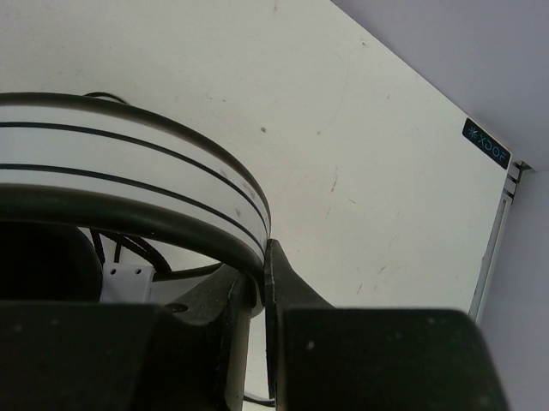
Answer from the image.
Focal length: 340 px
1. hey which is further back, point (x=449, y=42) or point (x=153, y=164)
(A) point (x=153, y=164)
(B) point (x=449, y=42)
(B) point (x=449, y=42)
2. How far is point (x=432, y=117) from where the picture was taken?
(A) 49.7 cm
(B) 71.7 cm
(A) 49.7 cm
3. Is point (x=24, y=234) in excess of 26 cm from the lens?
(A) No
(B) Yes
(A) No
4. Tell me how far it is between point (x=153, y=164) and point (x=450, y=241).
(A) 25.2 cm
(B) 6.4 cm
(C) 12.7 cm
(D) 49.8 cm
(D) 49.8 cm
